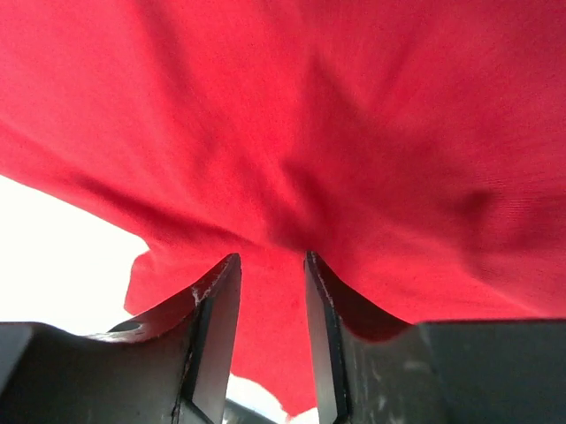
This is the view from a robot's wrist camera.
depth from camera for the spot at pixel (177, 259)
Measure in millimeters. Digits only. 211
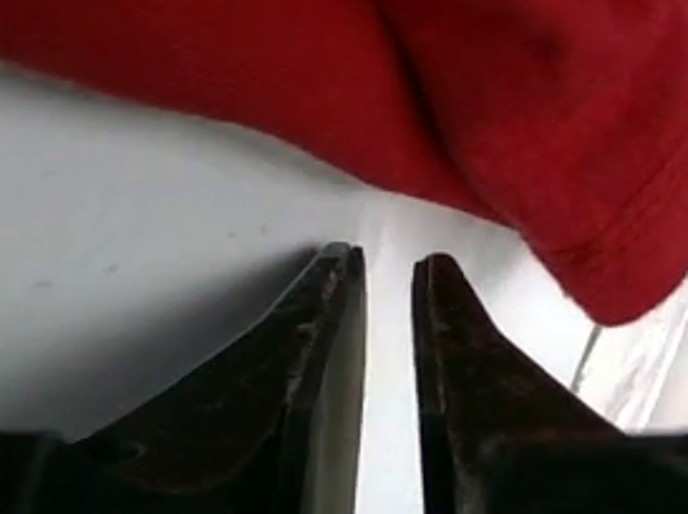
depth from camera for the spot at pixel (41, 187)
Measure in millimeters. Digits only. 103
